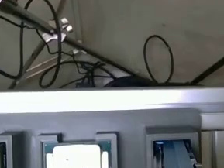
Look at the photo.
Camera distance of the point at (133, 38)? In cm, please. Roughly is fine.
110

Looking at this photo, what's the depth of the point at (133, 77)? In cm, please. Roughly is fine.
105

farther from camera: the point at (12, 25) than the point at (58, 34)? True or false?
True

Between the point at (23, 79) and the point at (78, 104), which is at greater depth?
point at (23, 79)

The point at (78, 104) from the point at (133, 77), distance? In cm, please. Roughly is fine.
79

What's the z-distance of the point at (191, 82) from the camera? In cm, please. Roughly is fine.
108

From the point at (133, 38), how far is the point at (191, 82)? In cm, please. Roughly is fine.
26

